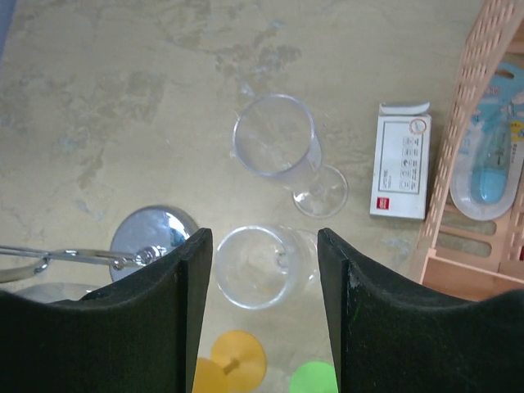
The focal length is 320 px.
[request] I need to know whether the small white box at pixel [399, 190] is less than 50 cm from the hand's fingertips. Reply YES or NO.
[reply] YES.
